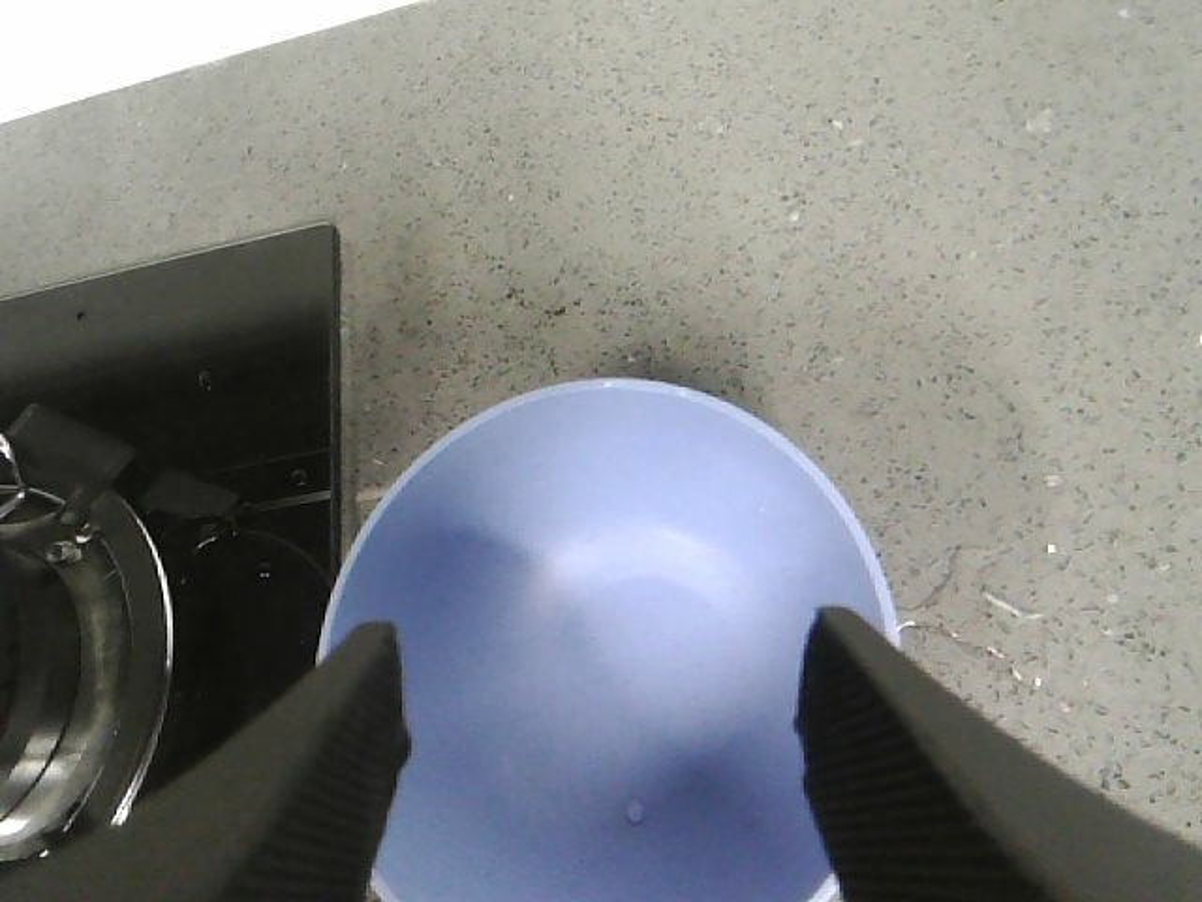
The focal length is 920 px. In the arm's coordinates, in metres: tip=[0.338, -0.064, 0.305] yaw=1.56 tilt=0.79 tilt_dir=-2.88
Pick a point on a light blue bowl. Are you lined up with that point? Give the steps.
Light blue bowl: at (603, 568)
Where the gripper would land, going straight down: (761, 751)
Offset right in the image ~ -0.047 m
Offset up in the image ~ 0.059 m
Image right, in the arm's axes = (cos(yaw), sin(yaw)) = (cos(1.56), sin(1.56)) = (0.011, 1.000)
Image up, in the arm's axes = (-sin(yaw), cos(yaw)) = (-1.000, 0.011)
Move = offset right * image right + offset up * image up = -0.047 * (0.011, 1.000) + 0.059 * (-1.000, 0.011) = (-0.060, -0.046) m
New position = tip + move = (0.338, -0.064) + (-0.060, -0.046) = (0.278, -0.110) m
Length of the move = sqrt((-0.060)**2 + (-0.046)**2) = 0.076 m
Lined up (within 0.02 m)? 0.076 >= 0.02, so no
